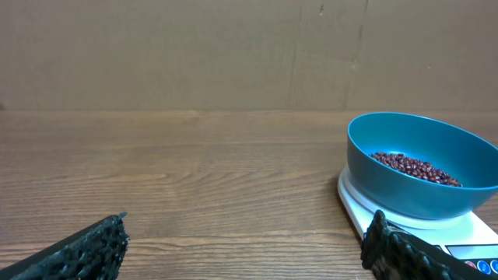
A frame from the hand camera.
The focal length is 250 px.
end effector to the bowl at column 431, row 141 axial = 9.6 inches.
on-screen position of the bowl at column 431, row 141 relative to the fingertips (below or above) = Above.
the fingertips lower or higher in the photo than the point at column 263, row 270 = Higher.
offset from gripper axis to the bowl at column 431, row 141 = Right 10.0 inches and down 3.2 inches.
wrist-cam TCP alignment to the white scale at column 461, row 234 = Right 9.3 inches and down 5.7 inches.
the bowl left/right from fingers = Right 10.0 inches.
